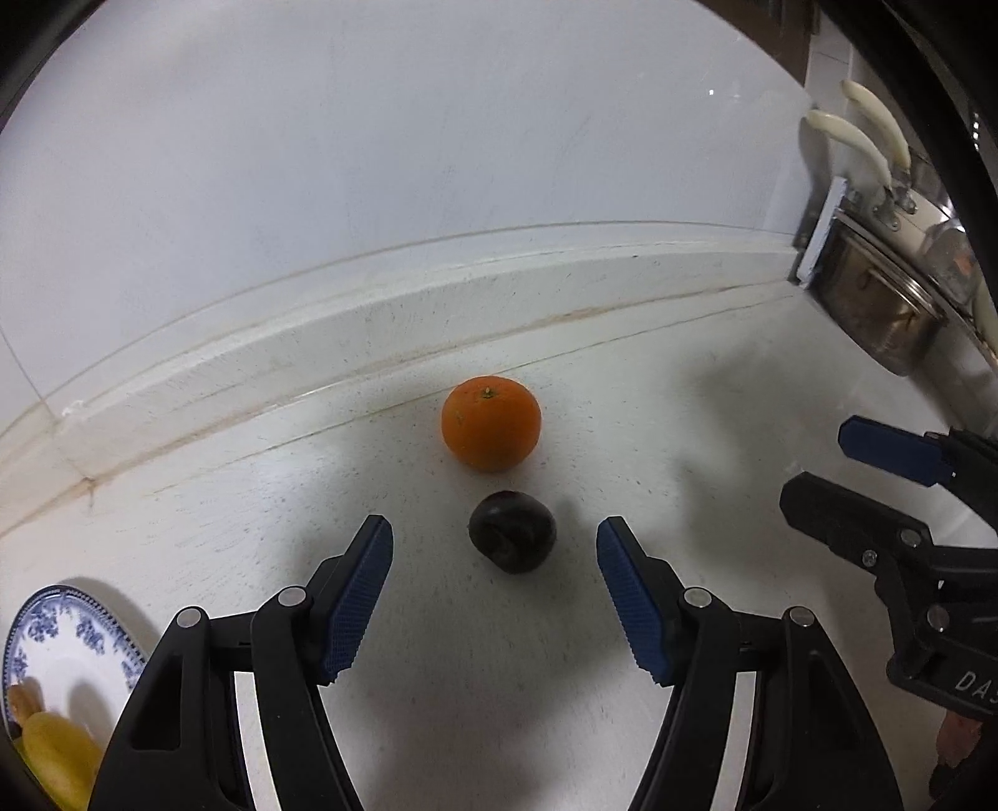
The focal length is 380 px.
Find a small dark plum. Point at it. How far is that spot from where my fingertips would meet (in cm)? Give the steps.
Where the fingertips would meet: pixel (494, 523), depth ≈ 13.1 cm
Small dark plum: pixel (512, 539), depth ≈ 12.3 cm
Forward = object depth − fingertip depth = 12.3 − 13.1 = -0.8 cm
Right of the fingertips ≈ 0.6 cm
Down from the fingertips ≈ 0.4 cm
Total distance = √(forward² + right² + down²) = √((-0.8)² + 0.6² + 0.4²) = 1.1 cm
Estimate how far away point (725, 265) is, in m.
0.285
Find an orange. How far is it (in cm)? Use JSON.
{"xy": [490, 431], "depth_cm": 14.8}
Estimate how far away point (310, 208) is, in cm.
13.6
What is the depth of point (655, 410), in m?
0.197
